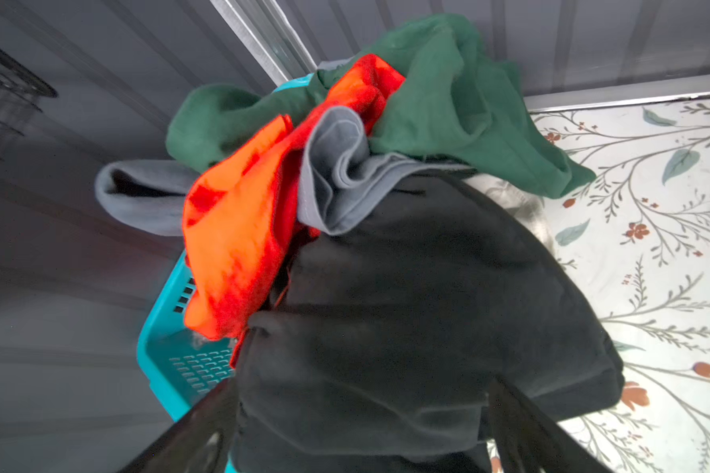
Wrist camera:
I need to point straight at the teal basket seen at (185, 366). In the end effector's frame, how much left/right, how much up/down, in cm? left by 18.0 cm, then down by 14.4 cm
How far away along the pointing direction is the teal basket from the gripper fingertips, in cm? 13.2 cm
